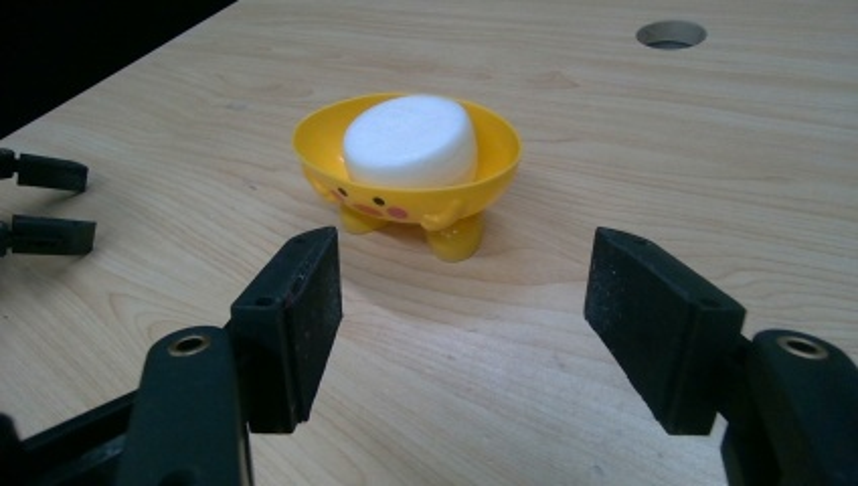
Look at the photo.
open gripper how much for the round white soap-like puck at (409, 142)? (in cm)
The round white soap-like puck at (409, 142): about 6.2 cm.

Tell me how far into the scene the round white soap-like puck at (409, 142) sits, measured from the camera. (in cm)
It's 20.1 cm away.

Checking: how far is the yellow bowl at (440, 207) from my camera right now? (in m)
Approximately 0.197 m.

